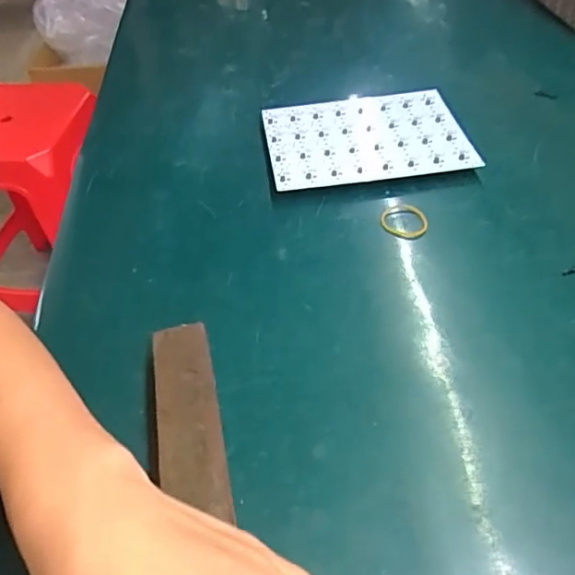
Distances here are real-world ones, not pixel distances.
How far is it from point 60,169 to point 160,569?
897 mm

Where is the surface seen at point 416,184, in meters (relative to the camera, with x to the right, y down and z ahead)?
(0.103, -0.082, 0.435)

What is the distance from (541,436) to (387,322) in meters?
0.108

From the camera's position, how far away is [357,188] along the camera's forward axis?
0.433 metres

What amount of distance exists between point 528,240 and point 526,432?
0.498 feet

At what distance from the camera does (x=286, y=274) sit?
378 millimetres

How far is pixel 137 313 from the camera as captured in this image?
1.200 feet

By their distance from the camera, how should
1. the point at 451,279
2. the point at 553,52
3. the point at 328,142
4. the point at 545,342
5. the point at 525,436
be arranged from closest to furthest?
the point at 525,436, the point at 545,342, the point at 451,279, the point at 328,142, the point at 553,52

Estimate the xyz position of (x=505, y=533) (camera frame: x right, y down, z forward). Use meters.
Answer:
(0.104, 0.118, 0.260)

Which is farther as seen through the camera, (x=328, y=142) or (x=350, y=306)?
(x=328, y=142)

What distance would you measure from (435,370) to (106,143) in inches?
14.02

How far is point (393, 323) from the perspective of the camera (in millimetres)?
345

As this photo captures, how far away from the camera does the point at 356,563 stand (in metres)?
0.252

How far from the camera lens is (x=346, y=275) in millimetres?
374

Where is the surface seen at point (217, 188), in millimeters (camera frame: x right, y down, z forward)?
(-57, -81, 447)

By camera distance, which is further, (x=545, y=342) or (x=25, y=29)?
(x=25, y=29)

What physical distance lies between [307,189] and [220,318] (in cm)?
13.5

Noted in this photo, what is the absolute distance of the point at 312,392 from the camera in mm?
316

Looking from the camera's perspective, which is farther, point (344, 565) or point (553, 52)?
point (553, 52)

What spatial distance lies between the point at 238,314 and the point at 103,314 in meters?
0.091

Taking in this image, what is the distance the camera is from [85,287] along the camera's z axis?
37.8cm

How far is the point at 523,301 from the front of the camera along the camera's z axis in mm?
353

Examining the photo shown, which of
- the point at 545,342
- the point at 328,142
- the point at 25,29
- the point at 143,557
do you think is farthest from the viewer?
the point at 25,29
